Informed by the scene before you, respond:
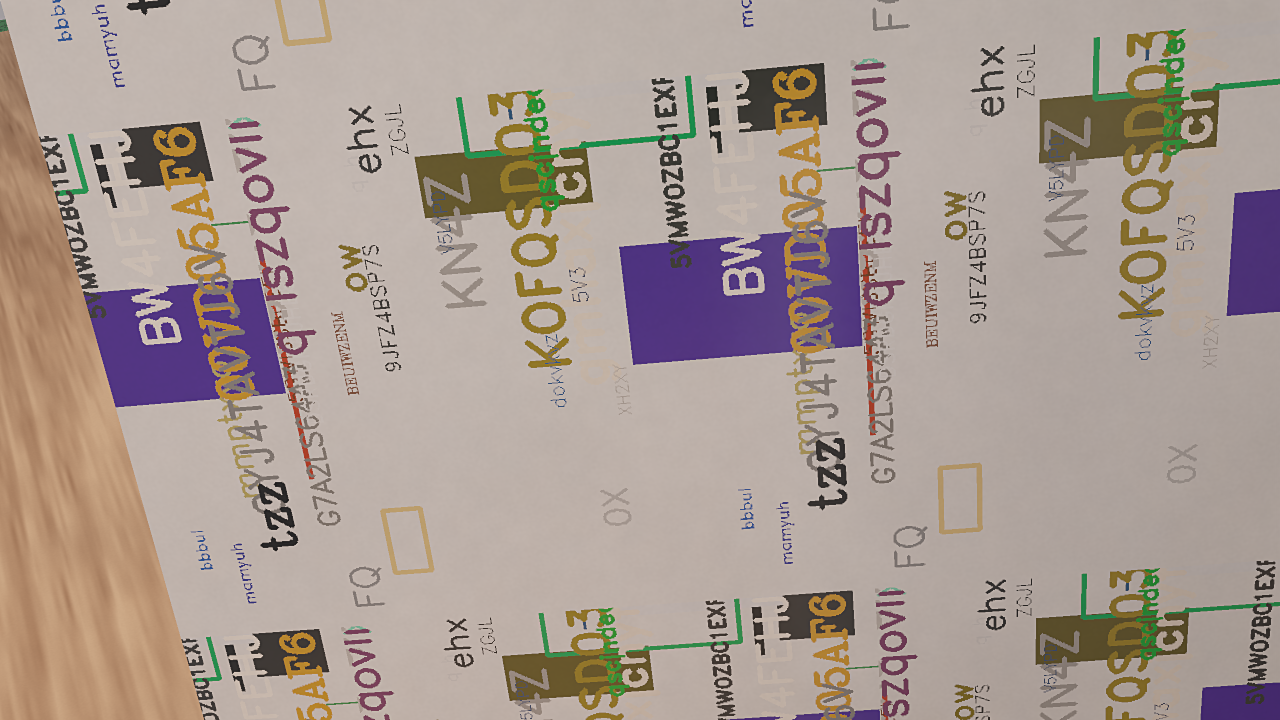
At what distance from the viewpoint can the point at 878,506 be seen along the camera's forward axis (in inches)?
10.45

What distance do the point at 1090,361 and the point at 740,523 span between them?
62 millimetres

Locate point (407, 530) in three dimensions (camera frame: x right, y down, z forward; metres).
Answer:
(-0.039, 0.028, 0.270)

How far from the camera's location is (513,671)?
0.282 metres

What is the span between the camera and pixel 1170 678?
0.280 m

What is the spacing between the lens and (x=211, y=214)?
0.245 meters

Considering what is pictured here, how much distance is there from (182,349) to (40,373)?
479 millimetres

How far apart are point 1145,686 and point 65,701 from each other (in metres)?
0.334

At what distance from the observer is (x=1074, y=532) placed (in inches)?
10.51

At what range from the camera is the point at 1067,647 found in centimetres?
27.7

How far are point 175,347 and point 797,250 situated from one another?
3.88 inches

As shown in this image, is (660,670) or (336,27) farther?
(660,670)

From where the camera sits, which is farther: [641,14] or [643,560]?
[643,560]

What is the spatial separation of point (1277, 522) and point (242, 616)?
174mm

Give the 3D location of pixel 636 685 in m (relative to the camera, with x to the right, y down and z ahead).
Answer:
(-0.001, 0.057, 0.283)

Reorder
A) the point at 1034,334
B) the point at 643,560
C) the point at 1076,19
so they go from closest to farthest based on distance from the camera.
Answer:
1. the point at 1076,19
2. the point at 1034,334
3. the point at 643,560

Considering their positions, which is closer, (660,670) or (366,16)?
(366,16)

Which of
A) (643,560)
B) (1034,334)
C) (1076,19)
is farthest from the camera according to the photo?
(643,560)

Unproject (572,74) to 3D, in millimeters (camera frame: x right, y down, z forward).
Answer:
(-10, -41, 234)

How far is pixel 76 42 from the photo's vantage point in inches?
9.19

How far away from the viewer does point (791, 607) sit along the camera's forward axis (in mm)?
275

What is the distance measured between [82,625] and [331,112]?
0.337 meters

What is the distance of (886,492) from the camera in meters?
0.264
